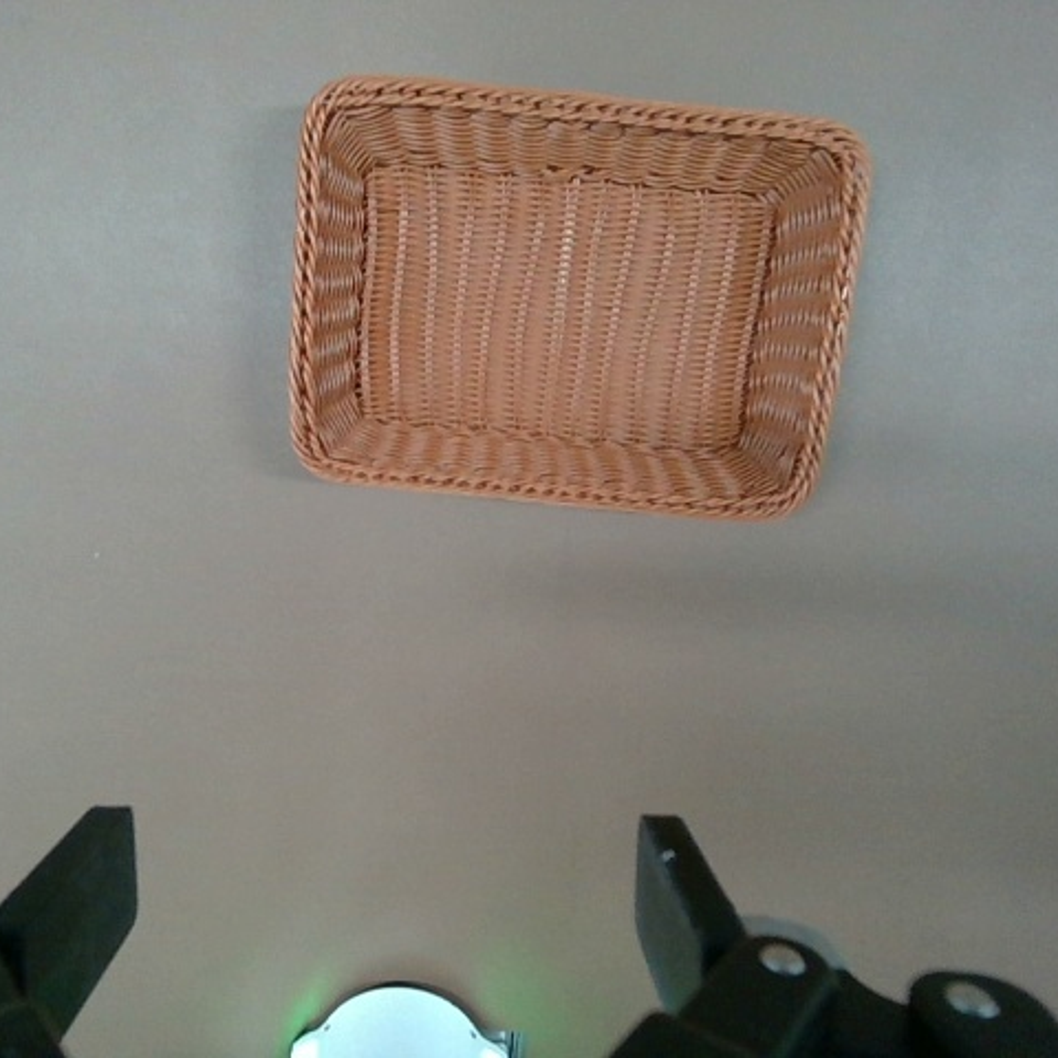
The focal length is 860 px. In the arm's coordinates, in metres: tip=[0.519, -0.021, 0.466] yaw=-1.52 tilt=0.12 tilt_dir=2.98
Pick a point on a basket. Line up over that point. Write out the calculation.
Basket: at (578, 477)
Where the gripper would land: (442, 491)
Gap right in the image ≈ 0.093 m
Gap up in the image ≈ 0.014 m
Image right, in the arm's axes = (cos(yaw), sin(yaw)) = (cos(-1.52), sin(-1.52)) = (0.051, -0.999)
Image up, in the arm's axes = (-sin(yaw), cos(yaw)) = (0.999, 0.051)
Move = gap right · image right + gap up · image up = 0.093 · (0.051, -0.999) + 0.014 · (0.999, 0.051) = (0.019, -0.092) m
Target = tip + move = (0.519, -0.021) + (0.019, -0.092) = (0.538, -0.113) m
Length of the move = √(0.019² + (-0.092)²) = 0.094 m
Lined up to begin with (within 0.02 m)? 0.094 ≥ 0.02, so no
